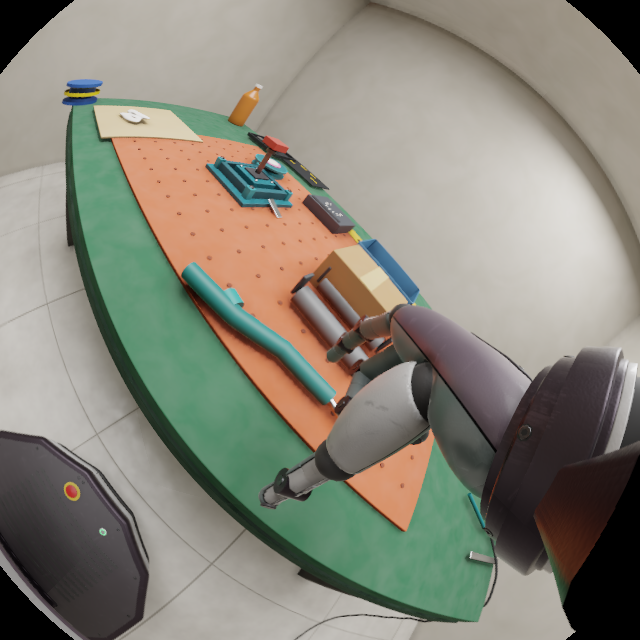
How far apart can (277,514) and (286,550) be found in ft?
0.277

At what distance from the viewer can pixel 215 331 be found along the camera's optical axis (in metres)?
0.270

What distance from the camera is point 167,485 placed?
584 millimetres

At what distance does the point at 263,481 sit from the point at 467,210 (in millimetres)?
2029

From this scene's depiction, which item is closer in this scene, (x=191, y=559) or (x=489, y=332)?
(x=191, y=559)

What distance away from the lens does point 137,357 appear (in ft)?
0.646

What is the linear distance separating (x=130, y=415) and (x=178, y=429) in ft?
2.447

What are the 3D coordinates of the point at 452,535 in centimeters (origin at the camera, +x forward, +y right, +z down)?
(28.9, 25.8, 41.9)

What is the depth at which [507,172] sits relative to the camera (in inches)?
47.55

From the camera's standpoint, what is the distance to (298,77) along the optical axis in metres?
1.612

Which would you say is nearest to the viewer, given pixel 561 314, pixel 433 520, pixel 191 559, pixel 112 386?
pixel 433 520

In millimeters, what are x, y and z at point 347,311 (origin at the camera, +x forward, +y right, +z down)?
(419, 48, -15)

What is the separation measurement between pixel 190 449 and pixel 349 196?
2160 mm

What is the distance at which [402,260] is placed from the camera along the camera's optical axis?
1922 mm

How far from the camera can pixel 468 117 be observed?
116.8cm

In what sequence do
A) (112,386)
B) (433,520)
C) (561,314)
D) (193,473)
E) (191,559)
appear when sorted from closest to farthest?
(193,473) < (433,520) < (191,559) < (112,386) < (561,314)

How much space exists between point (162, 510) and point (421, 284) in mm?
2179

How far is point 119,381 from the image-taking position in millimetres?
671

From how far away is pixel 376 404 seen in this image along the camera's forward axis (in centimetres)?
8.1

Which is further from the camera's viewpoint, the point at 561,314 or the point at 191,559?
the point at 561,314

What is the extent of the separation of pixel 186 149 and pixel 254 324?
563 millimetres

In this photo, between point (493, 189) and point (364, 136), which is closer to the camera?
point (493, 189)

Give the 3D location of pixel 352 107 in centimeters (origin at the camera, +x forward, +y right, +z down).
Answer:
(156.7, 28.9, -188.9)
